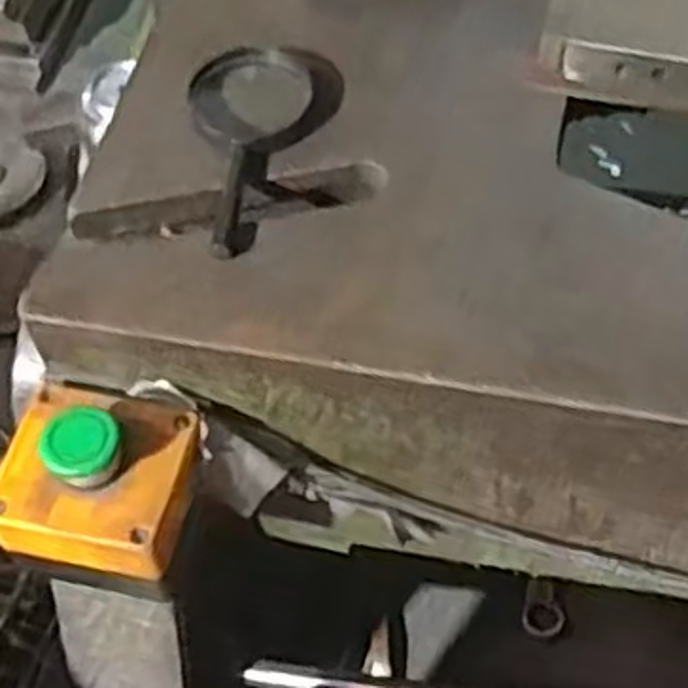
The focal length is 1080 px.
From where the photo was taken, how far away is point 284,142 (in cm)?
54.4

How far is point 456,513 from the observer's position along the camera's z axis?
1.856ft

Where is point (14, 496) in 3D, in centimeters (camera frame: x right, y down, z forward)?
(-14.3, 6.8, 49.1)

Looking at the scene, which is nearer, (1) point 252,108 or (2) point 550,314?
(2) point 550,314

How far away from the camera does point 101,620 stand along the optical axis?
84.0cm

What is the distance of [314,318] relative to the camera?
0.487 meters

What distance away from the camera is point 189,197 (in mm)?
537

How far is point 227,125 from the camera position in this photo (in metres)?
0.550

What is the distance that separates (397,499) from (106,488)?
0.157m

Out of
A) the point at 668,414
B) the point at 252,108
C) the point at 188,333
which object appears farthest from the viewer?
the point at 252,108

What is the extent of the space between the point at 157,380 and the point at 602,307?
0.212m

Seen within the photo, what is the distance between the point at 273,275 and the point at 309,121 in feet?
0.308

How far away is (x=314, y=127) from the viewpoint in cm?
55.5

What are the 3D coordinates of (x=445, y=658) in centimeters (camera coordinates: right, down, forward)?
(11.3, 34.9, 117.6)

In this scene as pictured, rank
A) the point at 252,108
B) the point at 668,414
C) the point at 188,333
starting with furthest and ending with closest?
the point at 252,108 → the point at 188,333 → the point at 668,414

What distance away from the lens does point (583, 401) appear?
1.509ft

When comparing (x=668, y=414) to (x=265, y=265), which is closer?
(x=668, y=414)

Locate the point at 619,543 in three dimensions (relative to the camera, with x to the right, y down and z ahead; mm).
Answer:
(146, 106, 556)

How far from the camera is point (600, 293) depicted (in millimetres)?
492

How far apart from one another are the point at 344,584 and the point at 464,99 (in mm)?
650

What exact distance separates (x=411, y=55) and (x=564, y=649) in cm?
76.9

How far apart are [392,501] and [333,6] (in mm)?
271
